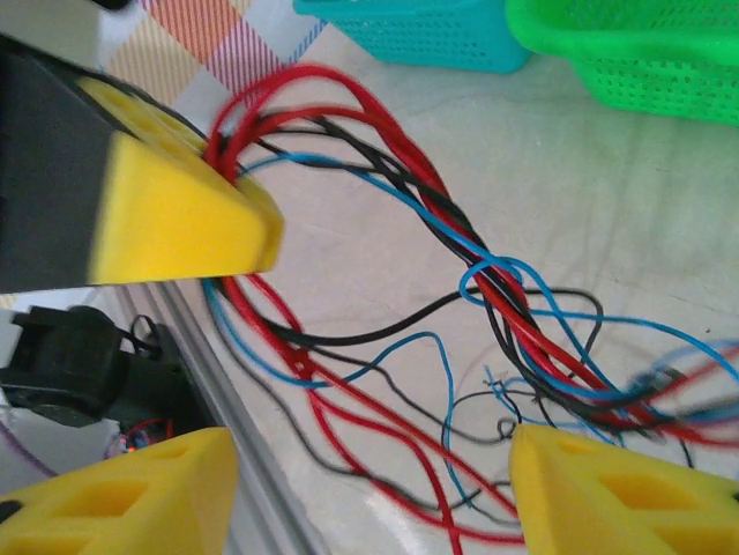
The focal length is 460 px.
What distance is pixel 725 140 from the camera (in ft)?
0.89

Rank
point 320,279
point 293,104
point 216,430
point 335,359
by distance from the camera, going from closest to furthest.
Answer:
point 216,430, point 335,359, point 320,279, point 293,104

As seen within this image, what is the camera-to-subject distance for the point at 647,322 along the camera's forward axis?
0.26 meters

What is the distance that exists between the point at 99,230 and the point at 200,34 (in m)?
0.62

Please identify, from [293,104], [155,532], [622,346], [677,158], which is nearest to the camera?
[155,532]

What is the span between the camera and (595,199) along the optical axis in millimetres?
303

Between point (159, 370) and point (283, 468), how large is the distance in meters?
0.17

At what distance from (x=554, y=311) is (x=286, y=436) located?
0.22 m

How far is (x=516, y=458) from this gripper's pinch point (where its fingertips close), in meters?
0.03

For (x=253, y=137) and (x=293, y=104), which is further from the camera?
(x=293, y=104)

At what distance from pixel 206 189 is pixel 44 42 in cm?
7.4

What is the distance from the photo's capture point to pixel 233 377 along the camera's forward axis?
1.398ft

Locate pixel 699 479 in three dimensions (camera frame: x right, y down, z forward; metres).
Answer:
(0.050, 0.030, 0.067)

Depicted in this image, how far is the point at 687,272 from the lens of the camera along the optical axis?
254 millimetres

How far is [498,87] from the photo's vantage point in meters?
0.40

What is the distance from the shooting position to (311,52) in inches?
24.53

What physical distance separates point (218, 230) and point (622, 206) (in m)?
0.27

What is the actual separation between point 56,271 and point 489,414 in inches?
9.72

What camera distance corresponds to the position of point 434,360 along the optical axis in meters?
0.32

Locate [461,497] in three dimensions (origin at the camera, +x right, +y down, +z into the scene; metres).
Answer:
(0.058, 0.131, 0.270)

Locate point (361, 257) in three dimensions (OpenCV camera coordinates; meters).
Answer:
(-0.002, -0.019, 0.401)

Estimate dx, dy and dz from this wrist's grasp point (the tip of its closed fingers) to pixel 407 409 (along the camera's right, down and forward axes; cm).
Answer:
(2.8, 5.5, 22.1)

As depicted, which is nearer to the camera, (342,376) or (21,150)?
(21,150)

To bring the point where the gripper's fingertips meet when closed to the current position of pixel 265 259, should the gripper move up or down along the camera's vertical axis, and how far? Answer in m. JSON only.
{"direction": "up", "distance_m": 0.040}

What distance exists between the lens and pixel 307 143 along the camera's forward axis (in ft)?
1.73

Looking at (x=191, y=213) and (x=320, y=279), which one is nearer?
(x=191, y=213)

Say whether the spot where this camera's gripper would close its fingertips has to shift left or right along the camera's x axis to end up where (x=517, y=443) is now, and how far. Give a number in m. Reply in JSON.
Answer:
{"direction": "right", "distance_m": 0.029}
